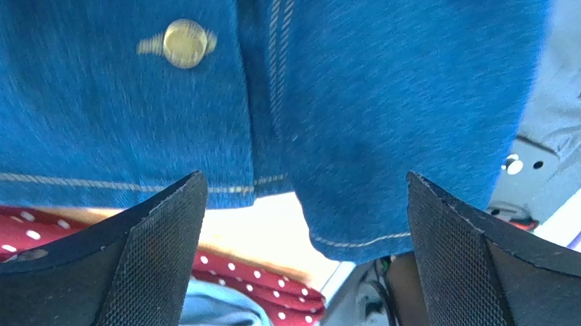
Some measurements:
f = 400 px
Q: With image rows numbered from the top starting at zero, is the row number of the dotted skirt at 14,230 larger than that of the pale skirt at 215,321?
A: no
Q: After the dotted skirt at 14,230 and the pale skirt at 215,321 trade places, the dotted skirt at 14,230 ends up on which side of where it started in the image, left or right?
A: right
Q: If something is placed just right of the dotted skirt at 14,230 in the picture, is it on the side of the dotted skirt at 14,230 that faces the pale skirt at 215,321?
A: yes
